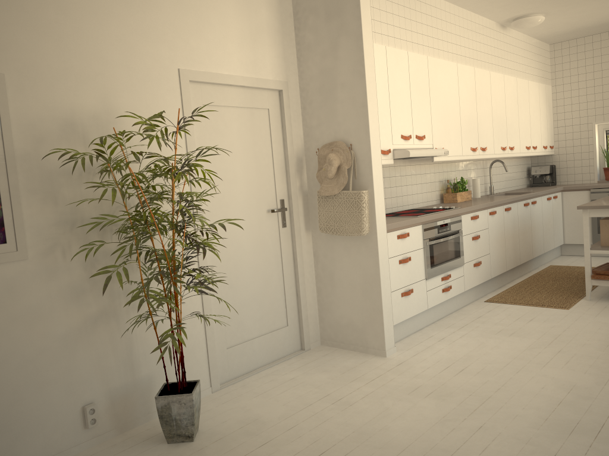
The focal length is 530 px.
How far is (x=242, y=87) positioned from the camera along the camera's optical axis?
11.8 ft

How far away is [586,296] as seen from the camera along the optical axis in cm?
478

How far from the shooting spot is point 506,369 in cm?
333

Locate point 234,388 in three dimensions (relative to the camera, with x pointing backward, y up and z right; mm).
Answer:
(-3412, -1062, -456)

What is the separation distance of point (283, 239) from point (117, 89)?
158 cm

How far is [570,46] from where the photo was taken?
7.19m

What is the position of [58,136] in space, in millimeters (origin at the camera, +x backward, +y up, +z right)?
(-2653, 443, -1237)

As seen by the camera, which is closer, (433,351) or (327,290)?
(433,351)

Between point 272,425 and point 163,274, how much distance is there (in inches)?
42.5

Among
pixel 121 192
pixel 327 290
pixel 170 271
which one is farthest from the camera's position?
pixel 327 290

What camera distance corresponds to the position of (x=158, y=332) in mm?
3072

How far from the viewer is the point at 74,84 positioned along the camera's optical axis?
2.72 meters

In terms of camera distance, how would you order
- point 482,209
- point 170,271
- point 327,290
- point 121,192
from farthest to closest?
1. point 482,209
2. point 327,290
3. point 170,271
4. point 121,192

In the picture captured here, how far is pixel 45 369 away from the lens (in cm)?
260

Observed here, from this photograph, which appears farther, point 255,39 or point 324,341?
point 324,341

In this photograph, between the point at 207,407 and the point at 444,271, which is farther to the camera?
the point at 444,271

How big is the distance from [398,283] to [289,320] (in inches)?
34.2

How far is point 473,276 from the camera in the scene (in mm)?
4943

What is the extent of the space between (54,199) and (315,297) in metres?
2.11

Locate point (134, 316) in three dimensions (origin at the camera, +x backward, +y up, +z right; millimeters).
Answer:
(-2957, -517, -955)

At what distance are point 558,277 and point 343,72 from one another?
3.64m

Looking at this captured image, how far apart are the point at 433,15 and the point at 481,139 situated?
4.78 ft

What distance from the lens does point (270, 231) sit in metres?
3.80
